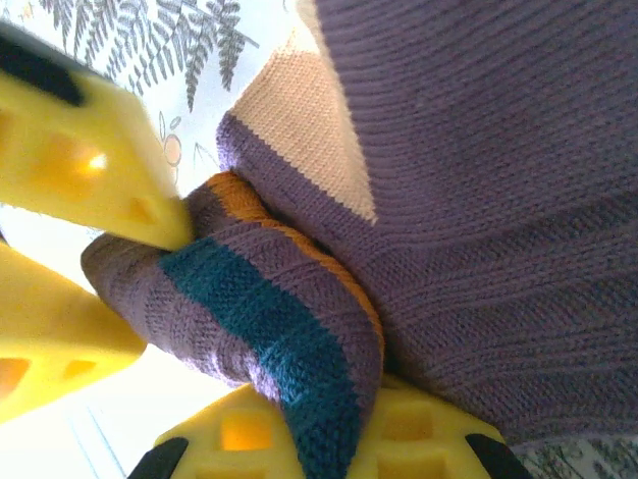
Operator: What's the camera's distance to point <140, 411>?
A. 175 millimetres B. 113 millimetres C. 73 millimetres D. 47 millimetres
Robot: A
Operator: Distance from camera to point <168, 117> minus distance to point <245, 440>: what is it?
A. 37 millimetres B. 69 millimetres C. 233 millimetres D. 127 millimetres
Robot: B
Operator: What is the distance between the camera and point <48, 66>?
A. 65 millimetres B. 43 millimetres
Robot: A
